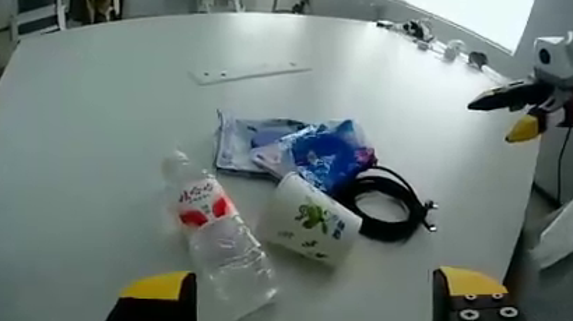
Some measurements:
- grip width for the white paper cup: 55 mm
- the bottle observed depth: 212 mm
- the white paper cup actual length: 81 mm
